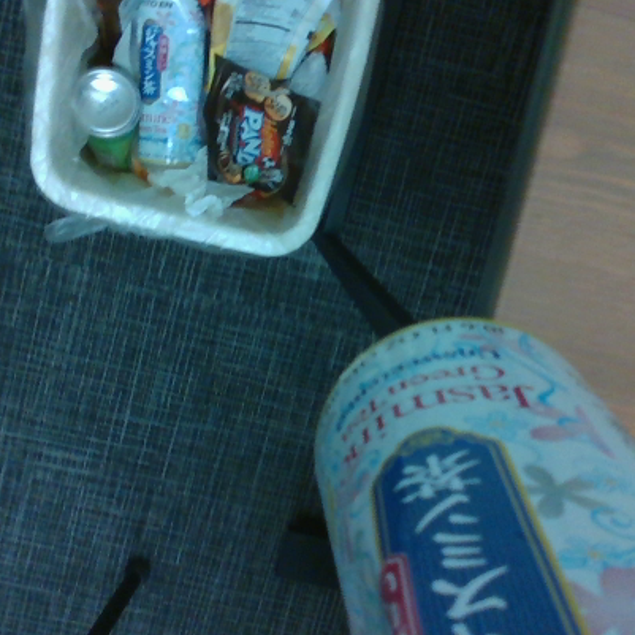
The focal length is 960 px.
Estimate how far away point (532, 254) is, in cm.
36.1
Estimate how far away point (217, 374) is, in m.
1.008
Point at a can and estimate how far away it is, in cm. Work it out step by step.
Position in the image: (171, 18)
Edges: (140, 75), (203, 75)
Size in the image = 203 - 140 = 63 px
Physical size ≈ 4.8 cm
Depth = focal length × physical size / size in the image = 960 × 4.8 / 63 = 73.1 cm
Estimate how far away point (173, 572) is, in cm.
105.7
